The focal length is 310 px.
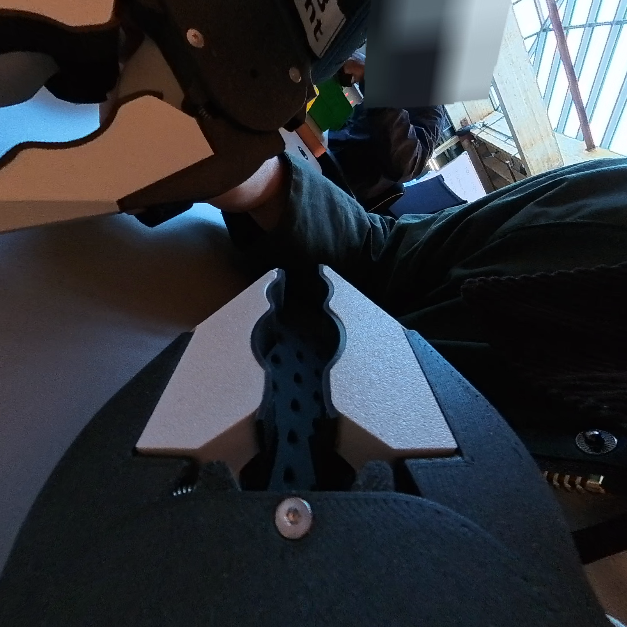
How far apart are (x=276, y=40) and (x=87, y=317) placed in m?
0.147

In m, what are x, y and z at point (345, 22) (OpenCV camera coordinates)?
(0.011, -0.101, 0.104)

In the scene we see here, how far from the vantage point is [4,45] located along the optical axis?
8.6 cm

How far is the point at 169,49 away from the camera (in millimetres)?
108

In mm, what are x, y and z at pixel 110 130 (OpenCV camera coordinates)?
(-66, -59, 96)

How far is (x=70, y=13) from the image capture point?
0.086 meters

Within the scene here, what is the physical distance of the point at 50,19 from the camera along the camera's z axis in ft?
0.274

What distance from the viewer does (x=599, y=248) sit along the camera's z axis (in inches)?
8.50

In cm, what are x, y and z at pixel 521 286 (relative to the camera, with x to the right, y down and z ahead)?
(13.9, -1.9, 21.6)

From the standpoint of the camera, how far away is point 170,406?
7.3 cm

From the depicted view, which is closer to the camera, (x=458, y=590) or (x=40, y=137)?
(x=458, y=590)

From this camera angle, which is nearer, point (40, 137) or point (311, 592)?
point (311, 592)

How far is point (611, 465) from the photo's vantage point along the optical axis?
0.572 feet

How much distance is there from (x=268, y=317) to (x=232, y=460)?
4.4cm

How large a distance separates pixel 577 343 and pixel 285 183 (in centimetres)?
22.7

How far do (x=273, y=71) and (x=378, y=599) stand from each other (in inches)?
6.33

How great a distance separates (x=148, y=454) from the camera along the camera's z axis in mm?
64

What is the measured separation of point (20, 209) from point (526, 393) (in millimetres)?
275

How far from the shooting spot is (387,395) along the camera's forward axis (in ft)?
0.251
